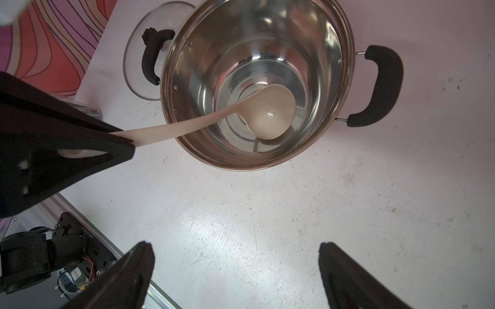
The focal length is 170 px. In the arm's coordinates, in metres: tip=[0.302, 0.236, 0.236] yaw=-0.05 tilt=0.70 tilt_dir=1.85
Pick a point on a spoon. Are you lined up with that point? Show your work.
Spoon: at (267, 108)
Where the gripper would land if it went straight down: (273, 209)
Offset right in the picture ≈ -0.001 m
Offset up in the picture ≈ 0.152 m
Picture right, in the arm's axes = (cos(yaw), sin(yaw)) = (cos(-0.05), sin(-0.05)) = (0.999, -0.050)
Picture up, in the arm's axes = (-sin(yaw), cos(yaw)) = (0.050, 0.999)
Move = offset right · picture right + offset up · picture up = -0.001 · (0.999, -0.050) + 0.152 · (0.050, 0.999) = (0.007, 0.152) m
Goal = tip + move = (0.302, 0.236) + (0.007, 0.152) = (0.309, 0.388) m
Distance to move = √(0.007² + 0.152²) = 0.152 m
Lined up (within 0.02 m)? 0.152 ≥ 0.02, so no
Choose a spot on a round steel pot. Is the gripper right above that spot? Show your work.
Round steel pot: at (243, 45)
Where the gripper would land if it went straight down: (273, 209)
Offset right in the picture ≈ -0.043 m
Offset up in the picture ≈ 0.282 m
Picture right, in the arm's axes = (cos(yaw), sin(yaw)) = (cos(-0.05), sin(-0.05)) = (0.999, -0.050)
Picture up, in the arm's axes = (-sin(yaw), cos(yaw)) = (0.050, 0.999)
Move = offset right · picture right + offset up · picture up = -0.043 · (0.999, -0.050) + 0.282 · (0.050, 0.999) = (-0.029, 0.284) m
Goal = tip + move = (0.302, 0.236) + (-0.029, 0.284) = (0.273, 0.520) m
Distance to move = √((-0.029)² + 0.284²) = 0.285 m
Lined up (within 0.02 m)? 0.285 ≥ 0.02, so no
